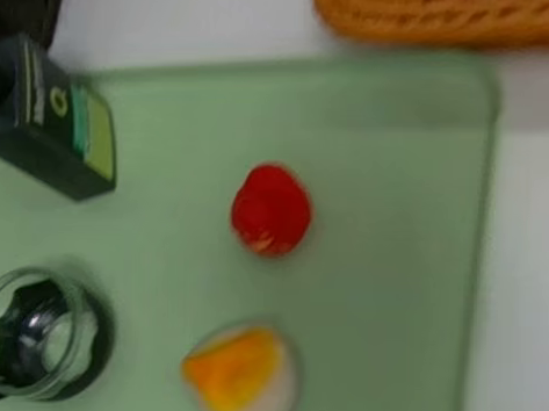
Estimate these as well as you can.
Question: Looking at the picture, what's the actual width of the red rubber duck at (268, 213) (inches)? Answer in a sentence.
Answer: The real width of the red rubber duck at (268, 213) is roughly 1.7 in.

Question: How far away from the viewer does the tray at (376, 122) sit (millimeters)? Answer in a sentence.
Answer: The tray at (376, 122) lies at roughly 430 mm from the camera.

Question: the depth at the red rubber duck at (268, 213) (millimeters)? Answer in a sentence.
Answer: In camera coordinates, the red rubber duck at (268, 213) has a depth of 406 mm.

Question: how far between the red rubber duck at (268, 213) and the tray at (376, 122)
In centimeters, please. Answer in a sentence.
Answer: The real-world distance between the red rubber duck at (268, 213) and the tray at (376, 122) is approximately 8.8 cm.

